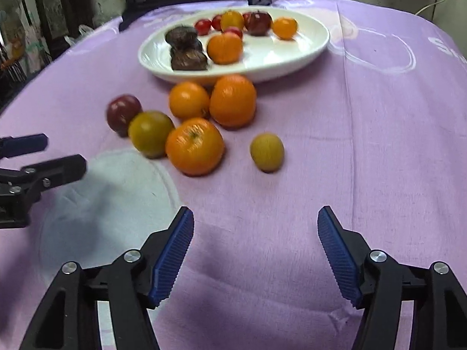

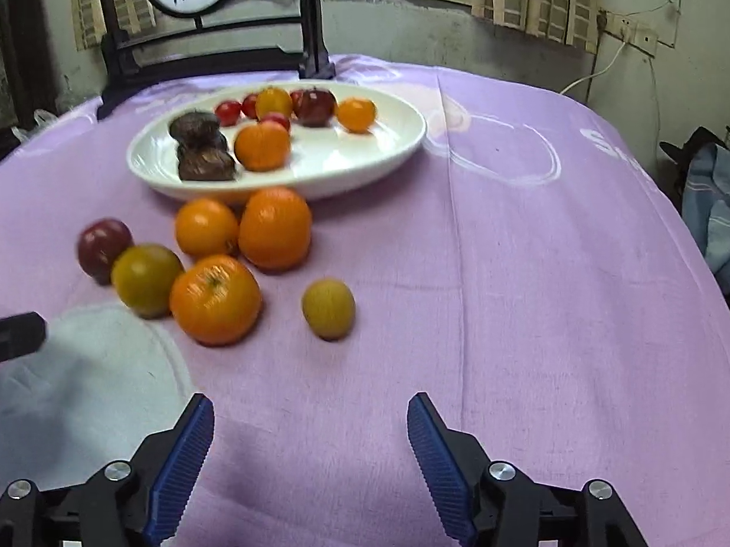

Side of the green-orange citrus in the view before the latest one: left.
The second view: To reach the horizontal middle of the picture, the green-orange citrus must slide right.
